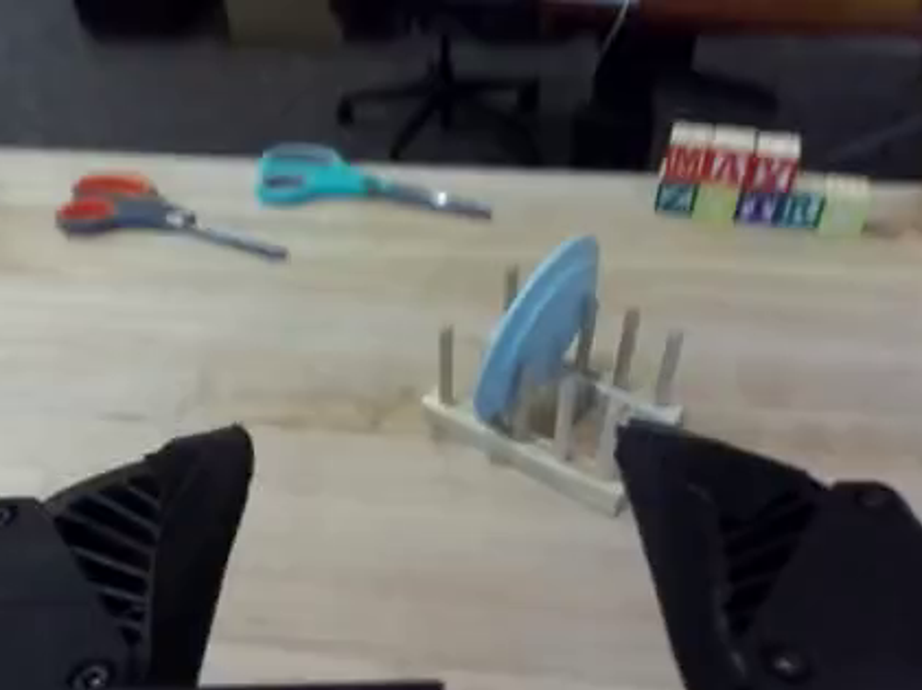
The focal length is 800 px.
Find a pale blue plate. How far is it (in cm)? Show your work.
Pixel: (539, 327)
Edges: (492, 424), (580, 238)
Span in pixels = √((580 - 492)² + (424 - 238)²) = 206 px
Actual span ≈ 10.9 cm
Depth = focal length · actual span / span in pixels = 800 · 10.9 / 206 = 42.3 cm
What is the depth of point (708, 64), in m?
2.864
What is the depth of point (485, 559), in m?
0.404
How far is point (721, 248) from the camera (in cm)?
58.9
